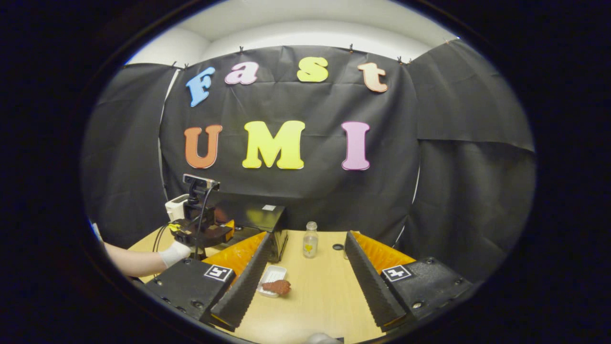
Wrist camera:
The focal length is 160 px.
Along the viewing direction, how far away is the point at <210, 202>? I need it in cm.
86.0cm

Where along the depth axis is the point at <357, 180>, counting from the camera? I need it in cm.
83.2cm

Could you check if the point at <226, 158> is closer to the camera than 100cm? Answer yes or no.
yes

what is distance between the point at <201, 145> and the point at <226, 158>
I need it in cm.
22.0cm

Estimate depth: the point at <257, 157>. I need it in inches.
33.3in

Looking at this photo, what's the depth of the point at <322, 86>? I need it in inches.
30.0in

